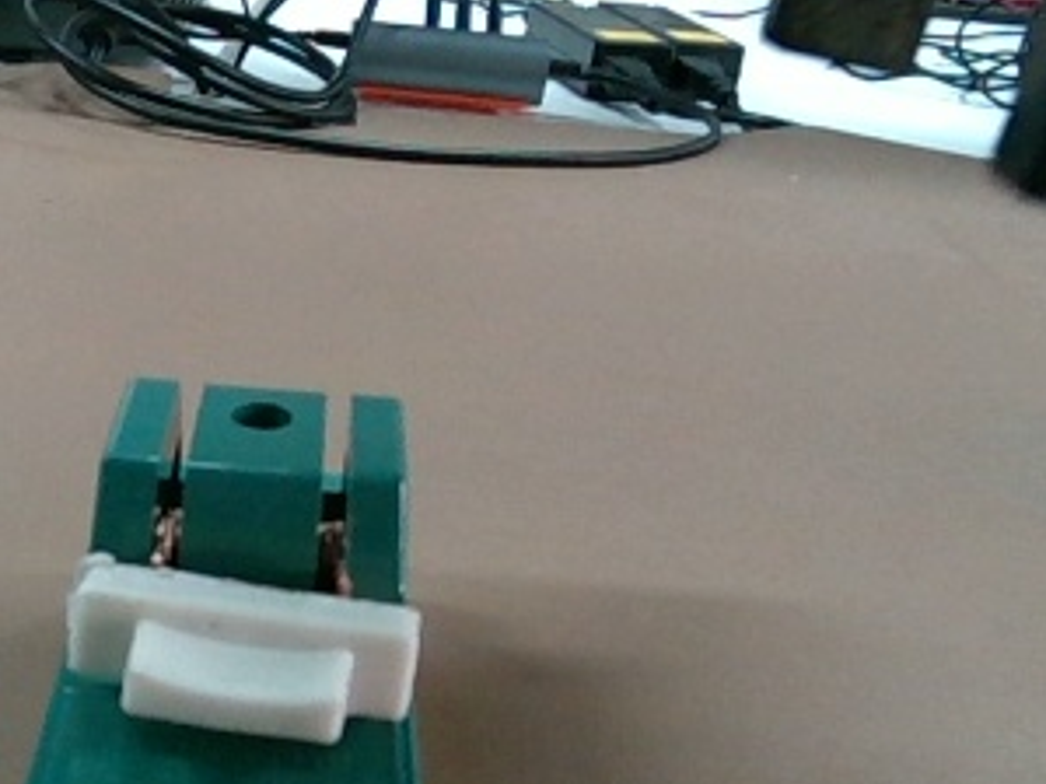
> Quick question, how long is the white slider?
The estimate for the length of the white slider is 3.7 centimetres.
